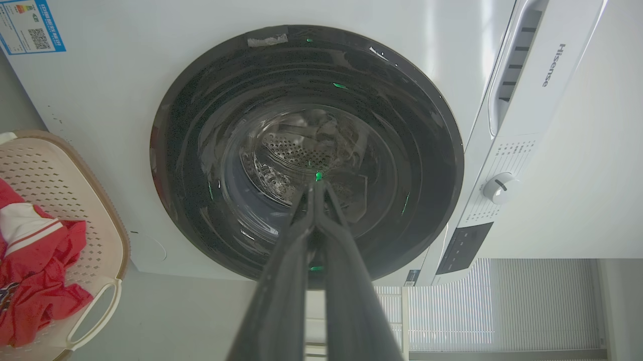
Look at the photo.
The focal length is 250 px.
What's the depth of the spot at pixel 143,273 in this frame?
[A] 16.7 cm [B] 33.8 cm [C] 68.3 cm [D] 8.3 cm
[C] 68.3 cm

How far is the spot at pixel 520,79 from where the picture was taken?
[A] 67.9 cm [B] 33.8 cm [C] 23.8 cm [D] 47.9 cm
[B] 33.8 cm

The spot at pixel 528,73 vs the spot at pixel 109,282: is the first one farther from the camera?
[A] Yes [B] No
[B] No

